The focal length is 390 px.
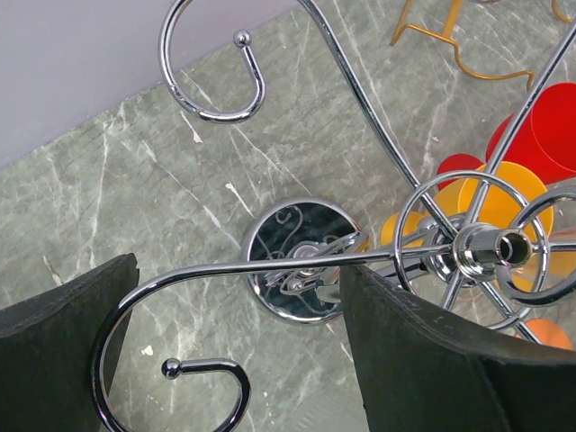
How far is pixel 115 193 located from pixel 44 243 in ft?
0.315

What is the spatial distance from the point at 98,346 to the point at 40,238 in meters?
0.379

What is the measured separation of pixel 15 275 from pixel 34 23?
0.261 m

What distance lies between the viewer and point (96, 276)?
0.358ft

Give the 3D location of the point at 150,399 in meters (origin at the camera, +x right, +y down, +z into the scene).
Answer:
(-0.146, 0.195, 0.399)

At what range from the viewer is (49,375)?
0.081 m

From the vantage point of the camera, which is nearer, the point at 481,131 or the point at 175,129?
the point at 175,129

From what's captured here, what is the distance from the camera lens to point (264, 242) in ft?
1.471

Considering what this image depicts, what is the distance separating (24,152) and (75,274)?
15.7 centimetres

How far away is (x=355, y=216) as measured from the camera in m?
0.483

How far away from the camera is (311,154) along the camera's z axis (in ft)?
1.610

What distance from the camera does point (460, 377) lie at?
6.6 centimetres

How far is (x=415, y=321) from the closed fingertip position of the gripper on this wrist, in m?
0.077

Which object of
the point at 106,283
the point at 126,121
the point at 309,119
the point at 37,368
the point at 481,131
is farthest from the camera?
the point at 481,131

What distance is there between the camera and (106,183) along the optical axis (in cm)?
43.8

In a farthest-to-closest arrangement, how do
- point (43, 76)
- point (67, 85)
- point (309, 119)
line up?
point (309, 119) > point (67, 85) > point (43, 76)

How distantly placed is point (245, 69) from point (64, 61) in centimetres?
21.7

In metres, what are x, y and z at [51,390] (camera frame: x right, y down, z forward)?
(-0.053, 0.039, 0.081)

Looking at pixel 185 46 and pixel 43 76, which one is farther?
pixel 185 46

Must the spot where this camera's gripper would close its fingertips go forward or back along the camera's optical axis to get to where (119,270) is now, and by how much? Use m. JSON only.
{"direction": "back", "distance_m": 0.023}

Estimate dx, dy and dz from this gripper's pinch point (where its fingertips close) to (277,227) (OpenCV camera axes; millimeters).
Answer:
(7, -5, 305)

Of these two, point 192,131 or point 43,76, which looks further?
point 192,131

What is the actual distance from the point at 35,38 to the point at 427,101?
0.460 m

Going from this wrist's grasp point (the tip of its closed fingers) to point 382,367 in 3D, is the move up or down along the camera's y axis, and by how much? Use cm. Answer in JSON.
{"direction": "down", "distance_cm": 2.1}

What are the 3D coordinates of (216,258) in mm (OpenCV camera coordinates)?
(-83, 49, 442)

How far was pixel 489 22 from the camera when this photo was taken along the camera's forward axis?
1.909ft

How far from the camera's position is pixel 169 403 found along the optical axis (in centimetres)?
40.2
